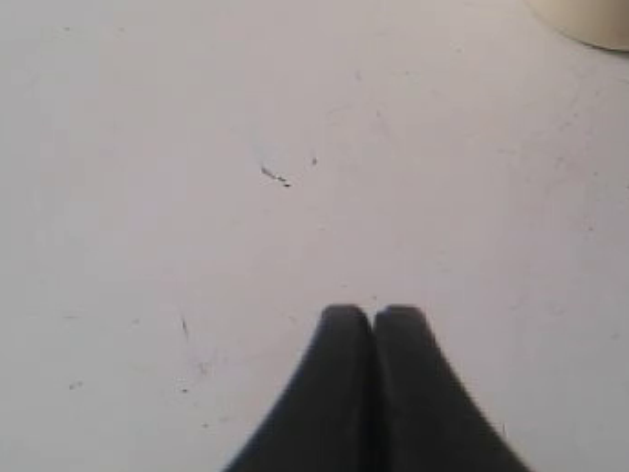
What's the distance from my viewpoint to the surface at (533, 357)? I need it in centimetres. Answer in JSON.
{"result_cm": 28.5}
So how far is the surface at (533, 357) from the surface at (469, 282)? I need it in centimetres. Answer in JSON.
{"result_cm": 3.4}
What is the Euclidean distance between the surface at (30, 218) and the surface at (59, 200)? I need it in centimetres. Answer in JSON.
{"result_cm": 1.2}
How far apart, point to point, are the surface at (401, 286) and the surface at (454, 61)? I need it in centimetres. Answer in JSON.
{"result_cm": 12.9}
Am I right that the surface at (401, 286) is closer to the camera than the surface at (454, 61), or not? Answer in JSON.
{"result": true}
